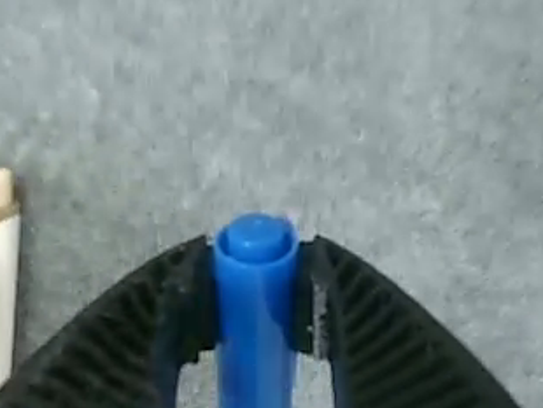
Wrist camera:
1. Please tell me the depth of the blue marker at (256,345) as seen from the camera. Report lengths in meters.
0.134 m from the camera.
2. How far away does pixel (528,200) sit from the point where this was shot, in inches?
Approximately 9.8 in.
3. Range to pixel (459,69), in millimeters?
The depth is 242 mm.
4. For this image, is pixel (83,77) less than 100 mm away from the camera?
no
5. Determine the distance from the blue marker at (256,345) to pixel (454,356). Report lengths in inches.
Approximately 1.6 in.
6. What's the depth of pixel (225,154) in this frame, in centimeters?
The camera is 24.8 cm from pixel (225,154).
